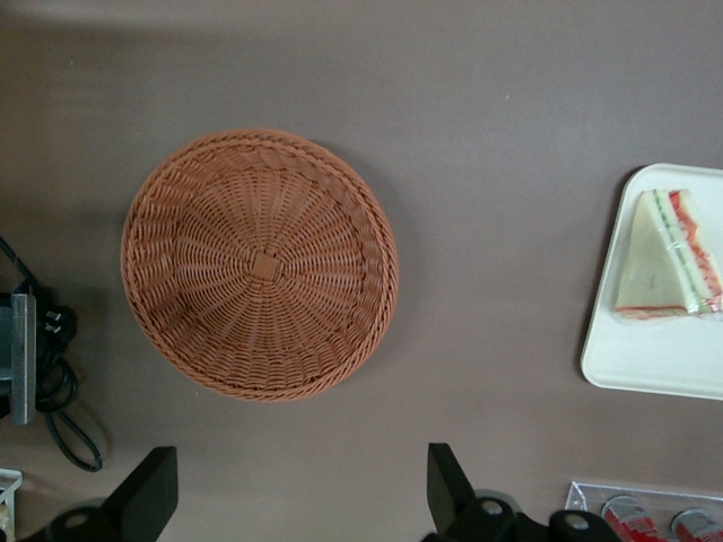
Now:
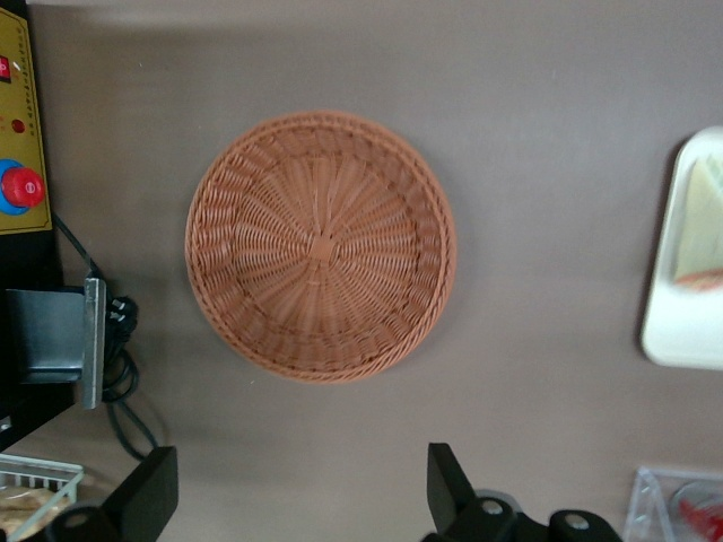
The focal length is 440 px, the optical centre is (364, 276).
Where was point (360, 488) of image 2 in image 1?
[304, 496]
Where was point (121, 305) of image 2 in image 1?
[57, 316]
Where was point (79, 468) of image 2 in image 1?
[18, 473]
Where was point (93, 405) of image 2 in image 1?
[25, 421]
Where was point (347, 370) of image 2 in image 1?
[288, 390]
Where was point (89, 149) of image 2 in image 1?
[18, 151]
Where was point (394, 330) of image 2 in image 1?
[338, 350]
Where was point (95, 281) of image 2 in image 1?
[23, 296]
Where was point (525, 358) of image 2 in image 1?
[468, 378]
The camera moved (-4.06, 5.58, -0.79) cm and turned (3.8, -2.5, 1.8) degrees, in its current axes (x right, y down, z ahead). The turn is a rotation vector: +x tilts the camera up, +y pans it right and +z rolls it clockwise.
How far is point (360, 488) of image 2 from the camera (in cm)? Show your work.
Same point in image 1: (304, 496)
Lens distortion: small
With the camera's turn undone = (304, 496) rotated by (-3.8, 2.5, -1.8) degrees = (329, 534)
Parallax in y = 534 − 488 = 46 px
Pixels from centre = 534 − 276 = 258 px
Depth = (focal length × move down − pixels from centre × move ahead) ÷ parallax = (440 × 5.58 − 258 × (-0.79)) ÷ 46 = (2455.2 − (-203.82)) ÷ 46 = 2659.02 ÷ 46 = 57.8 cm
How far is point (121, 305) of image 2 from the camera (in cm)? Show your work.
Same point in image 1: (57, 316)
Lens distortion: small
With the camera's turn undone = (57, 316) rotated by (-3.8, 2.5, -1.8) degrees = (84, 353)
Parallax in y = 353 − 305 = 48 px
Pixels from centre = 353 − 276 = 77 px
Depth = (focal length × move down − pixels from centre × move ahead) ÷ parallax = (440 × 5.58 − 77 × (-0.79)) ÷ 48 = (2455.2 − (-60.83)) ÷ 48 = 2516.03 ÷ 48 = 52.4 cm
